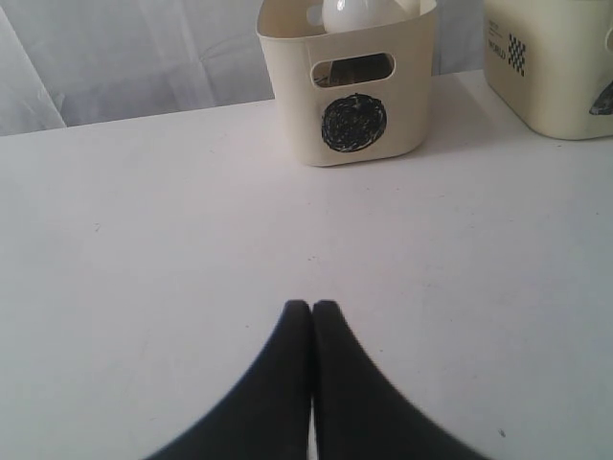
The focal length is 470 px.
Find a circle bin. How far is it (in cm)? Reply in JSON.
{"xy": [351, 90], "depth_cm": 45.0}
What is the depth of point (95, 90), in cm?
77.3
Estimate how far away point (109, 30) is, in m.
0.72
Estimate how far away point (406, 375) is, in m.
0.29
